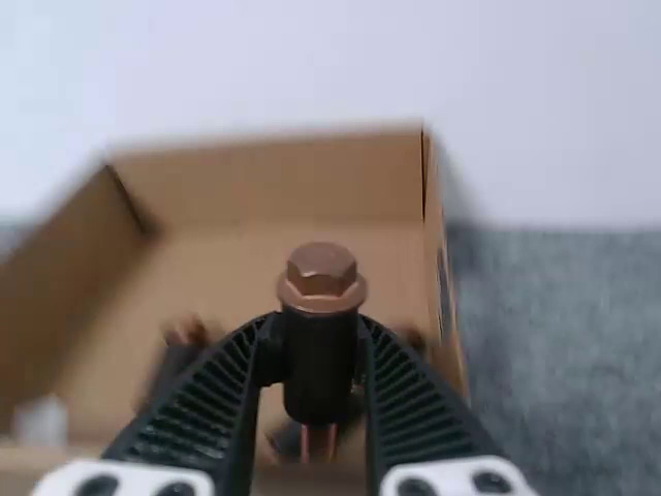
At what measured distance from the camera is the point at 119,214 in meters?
0.283

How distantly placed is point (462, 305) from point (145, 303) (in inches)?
6.63

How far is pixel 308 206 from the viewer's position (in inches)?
11.03

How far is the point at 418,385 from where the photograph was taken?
97mm

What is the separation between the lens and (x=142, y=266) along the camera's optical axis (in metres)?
0.279

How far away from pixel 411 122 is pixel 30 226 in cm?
19.7

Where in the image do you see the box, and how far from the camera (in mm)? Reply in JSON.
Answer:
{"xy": [259, 185], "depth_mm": 274}

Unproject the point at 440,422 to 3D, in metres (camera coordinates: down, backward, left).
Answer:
(0.033, -0.089, -0.019)

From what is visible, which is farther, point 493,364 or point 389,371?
point 493,364

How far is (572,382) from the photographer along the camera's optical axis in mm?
193

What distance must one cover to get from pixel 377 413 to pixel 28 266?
199 mm

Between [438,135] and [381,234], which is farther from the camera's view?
[381,234]

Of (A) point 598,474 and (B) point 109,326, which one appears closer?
(A) point 598,474

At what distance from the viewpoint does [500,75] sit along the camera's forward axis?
229 millimetres

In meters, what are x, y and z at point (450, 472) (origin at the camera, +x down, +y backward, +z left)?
(0.036, -0.074, -0.018)

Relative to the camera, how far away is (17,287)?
21.1 cm

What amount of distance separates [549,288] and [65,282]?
245mm

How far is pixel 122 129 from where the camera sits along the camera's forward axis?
11.50 inches
